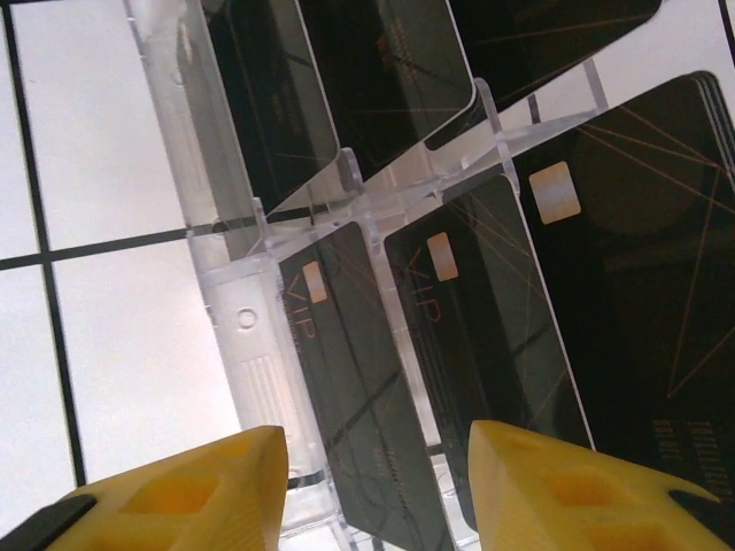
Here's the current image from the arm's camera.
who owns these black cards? i can't tell who owns them from the photo.
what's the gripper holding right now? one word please nothing
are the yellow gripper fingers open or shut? the yellow fingers are open, with a gap between them.
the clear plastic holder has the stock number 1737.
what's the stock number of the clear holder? the clear holder's stock number is 1737.
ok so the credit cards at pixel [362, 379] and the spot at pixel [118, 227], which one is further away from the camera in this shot spot at pixel [118, 227]
